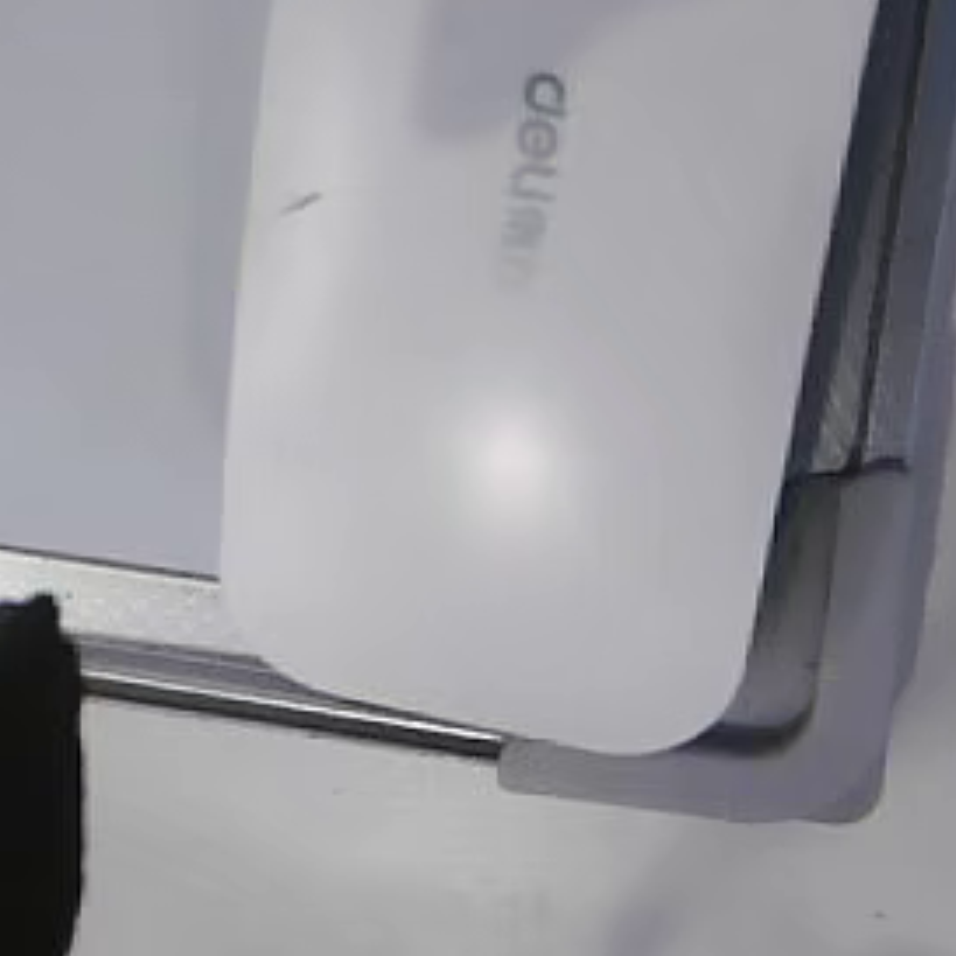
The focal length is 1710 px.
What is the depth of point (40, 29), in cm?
21.9
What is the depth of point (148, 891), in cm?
25.4
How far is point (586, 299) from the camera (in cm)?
17.7
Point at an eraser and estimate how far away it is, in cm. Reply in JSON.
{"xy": [576, 138], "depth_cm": 17.3}
